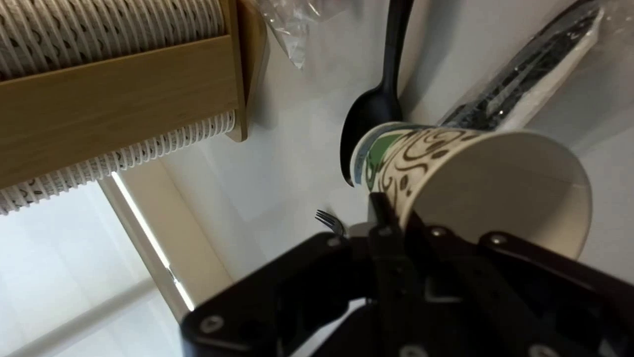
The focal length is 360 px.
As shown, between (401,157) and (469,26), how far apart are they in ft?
0.494

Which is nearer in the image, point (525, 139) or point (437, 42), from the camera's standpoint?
point (525, 139)

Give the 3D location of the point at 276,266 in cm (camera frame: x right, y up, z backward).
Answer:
(-1.2, -2.6, -10.7)

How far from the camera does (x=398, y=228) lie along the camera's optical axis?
136mm

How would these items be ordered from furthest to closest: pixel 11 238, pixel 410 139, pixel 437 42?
pixel 11 238 > pixel 437 42 > pixel 410 139

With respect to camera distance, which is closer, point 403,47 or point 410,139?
point 410,139

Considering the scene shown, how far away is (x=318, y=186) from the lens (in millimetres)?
482

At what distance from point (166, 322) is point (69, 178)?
0.667 metres

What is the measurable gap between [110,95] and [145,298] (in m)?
0.726

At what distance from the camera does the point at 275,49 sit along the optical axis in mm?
436

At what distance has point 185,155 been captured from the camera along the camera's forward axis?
82.9cm

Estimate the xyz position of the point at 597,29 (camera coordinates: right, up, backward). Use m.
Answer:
(0.152, 0.081, -0.198)

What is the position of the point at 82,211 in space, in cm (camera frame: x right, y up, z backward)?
(-60.2, -8.6, -94.3)

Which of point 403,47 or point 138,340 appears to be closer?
point 403,47

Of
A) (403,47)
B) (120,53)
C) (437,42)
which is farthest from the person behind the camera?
(120,53)

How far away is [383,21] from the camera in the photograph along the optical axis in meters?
0.310

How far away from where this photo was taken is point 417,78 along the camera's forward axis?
1.012 feet

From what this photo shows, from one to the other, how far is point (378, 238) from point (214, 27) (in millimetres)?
386

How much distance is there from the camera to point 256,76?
0.478 metres

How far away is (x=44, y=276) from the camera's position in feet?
2.856

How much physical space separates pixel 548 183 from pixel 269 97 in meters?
0.377

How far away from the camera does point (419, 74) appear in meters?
0.305

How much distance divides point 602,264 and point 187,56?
0.423 m
